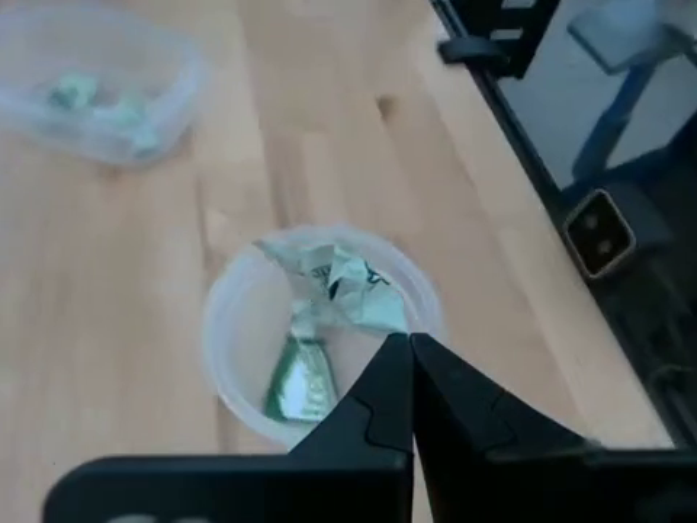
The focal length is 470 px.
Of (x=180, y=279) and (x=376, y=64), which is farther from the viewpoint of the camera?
(x=376, y=64)

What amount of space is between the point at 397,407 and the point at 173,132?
31.1 cm

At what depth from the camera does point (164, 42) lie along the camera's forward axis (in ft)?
1.260

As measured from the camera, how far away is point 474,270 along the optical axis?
0.938 feet

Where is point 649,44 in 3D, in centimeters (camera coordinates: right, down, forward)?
(38.7, -27.9, 59.1)

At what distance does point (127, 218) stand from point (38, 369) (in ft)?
0.320

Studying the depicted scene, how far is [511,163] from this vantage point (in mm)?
341

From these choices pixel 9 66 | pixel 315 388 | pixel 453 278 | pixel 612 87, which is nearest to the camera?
pixel 315 388

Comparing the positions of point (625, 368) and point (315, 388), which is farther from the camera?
point (625, 368)

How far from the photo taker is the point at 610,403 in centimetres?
24.4

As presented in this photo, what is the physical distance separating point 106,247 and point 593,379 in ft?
0.931

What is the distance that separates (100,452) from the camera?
21.6 cm

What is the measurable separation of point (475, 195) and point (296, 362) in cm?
17.1

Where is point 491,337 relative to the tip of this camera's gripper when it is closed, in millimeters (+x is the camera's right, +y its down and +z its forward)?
(67, 23, 152)

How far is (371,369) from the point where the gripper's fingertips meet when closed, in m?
0.026

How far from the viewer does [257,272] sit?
0.233 metres

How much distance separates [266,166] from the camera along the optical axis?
32.1 centimetres

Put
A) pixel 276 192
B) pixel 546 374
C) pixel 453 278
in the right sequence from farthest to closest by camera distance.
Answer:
1. pixel 276 192
2. pixel 453 278
3. pixel 546 374

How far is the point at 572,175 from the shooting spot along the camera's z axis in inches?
13.21

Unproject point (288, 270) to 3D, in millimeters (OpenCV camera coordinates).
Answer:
(-31, 5, 241)

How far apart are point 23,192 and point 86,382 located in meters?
0.140

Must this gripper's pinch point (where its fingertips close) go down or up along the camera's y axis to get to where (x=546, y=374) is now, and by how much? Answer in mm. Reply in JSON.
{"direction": "down", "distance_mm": 41}

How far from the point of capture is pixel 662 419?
0.243 m

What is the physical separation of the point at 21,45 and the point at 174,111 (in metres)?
0.137

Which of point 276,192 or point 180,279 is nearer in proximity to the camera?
point 180,279

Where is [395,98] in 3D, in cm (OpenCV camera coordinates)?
(3.7, -12.9, 37.2)

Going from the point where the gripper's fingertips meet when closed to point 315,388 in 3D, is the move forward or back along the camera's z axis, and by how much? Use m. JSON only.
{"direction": "forward", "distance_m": 0.119}
